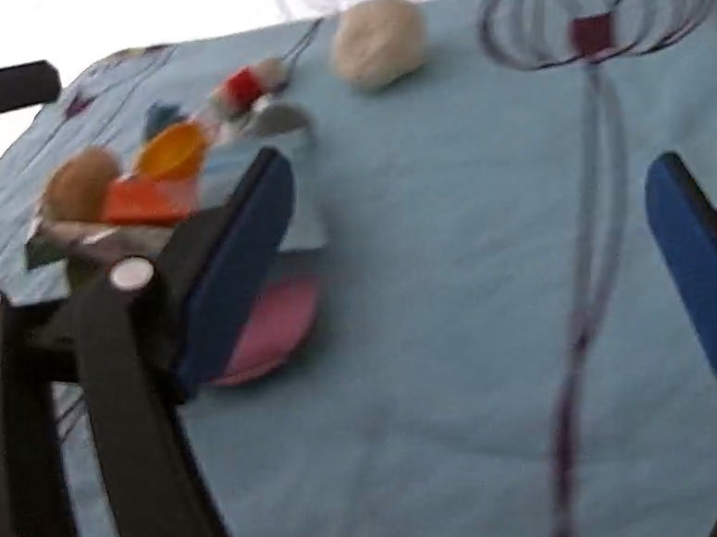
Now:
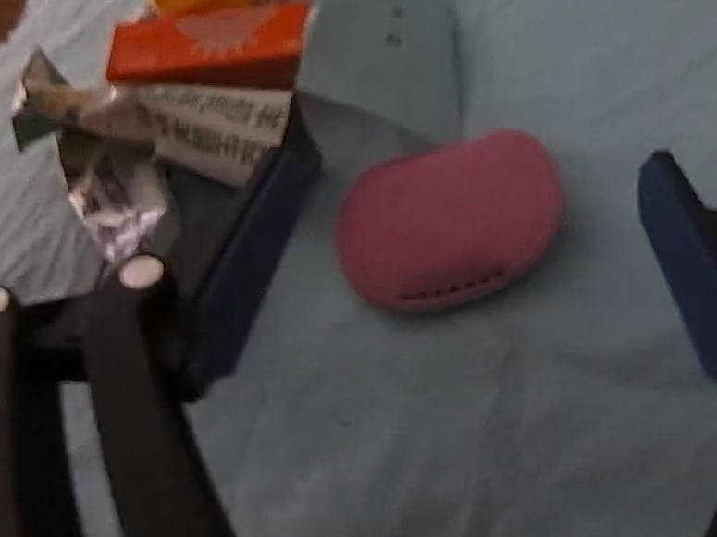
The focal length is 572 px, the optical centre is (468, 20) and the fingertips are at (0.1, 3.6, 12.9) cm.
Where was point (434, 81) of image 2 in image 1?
[340, 235]
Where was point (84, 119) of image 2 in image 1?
[84, 247]
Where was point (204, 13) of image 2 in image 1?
[176, 179]
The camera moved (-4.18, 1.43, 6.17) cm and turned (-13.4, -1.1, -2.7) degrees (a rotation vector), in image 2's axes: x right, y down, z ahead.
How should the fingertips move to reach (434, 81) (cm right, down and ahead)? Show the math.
Same point in image 1: (340, 235)
Lens distortion: too large to triangulate
Depth ≈ 17.3 cm
Right of the camera = (x − centre x) × depth ÷ focal length = (434 − 468) × 17.3 ÷ 572 = -1.0 cm
Down from the camera = (y − centre y) × depth ÷ focal length = (81 − 20) × 17.3 ÷ 572 = 1.8 cm
From the fingertips = (right, down, depth) − fingertips = (-1.0, 1.8, 17.3) − (0.1, 3.6, 12.9) = (-1.1, -1.8, 4.4) cm
Is that point where the fingertips would close? no
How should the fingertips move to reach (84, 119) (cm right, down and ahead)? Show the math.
Same point in image 1: (84, 247)
Lens distortion: too large to triangulate
Depth ≈ 15.3 cm
Right of the camera ≈ -12.5 cm
Down from the camera ≈ 3.2 cm
From the fingertips = (right, down, depth) − fingertips = (-12.5, 3.2, 15.3) − (0.1, 3.6, 12.9) = (-12.6, -0.4, 2.4) cm
Is that point where the fingertips would close? no
